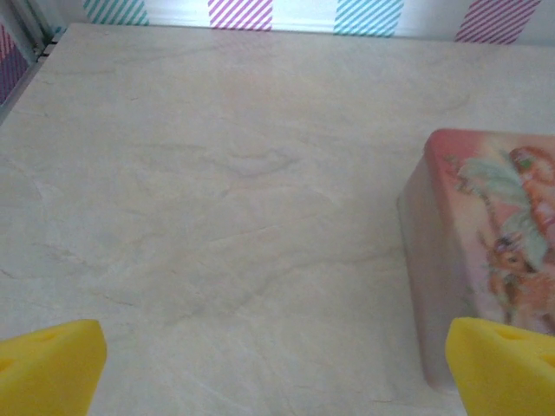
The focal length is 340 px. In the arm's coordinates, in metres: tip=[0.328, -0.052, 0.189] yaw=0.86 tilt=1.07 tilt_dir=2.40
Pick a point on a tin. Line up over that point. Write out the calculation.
Tin: pixel (486, 269)
Going straight down, the gripper lands at: (261, 404)
Gap right in the image ≈ 0.128 m
Gap up in the image ≈ 0.060 m
Image right, in the arm's axes = (cos(yaw), sin(yaw)) = (cos(0.86), sin(0.86)) = (0.652, 0.758)
Image up, in the arm's axes = (-sin(yaw), cos(yaw)) = (-0.758, 0.652)
Move = gap right × image right + gap up × image up = 0.128 × (0.652, 0.758) + 0.060 × (-0.758, 0.652) = (0.038, 0.136) m
New position = tip + move = (0.328, -0.052) + (0.038, 0.136) = (0.366, 0.084) m
Length of the move = √(0.038² + 0.136²) = 0.141 m
Lined up before moving (within 0.02 m)? 0.141 ≥ 0.02, so no
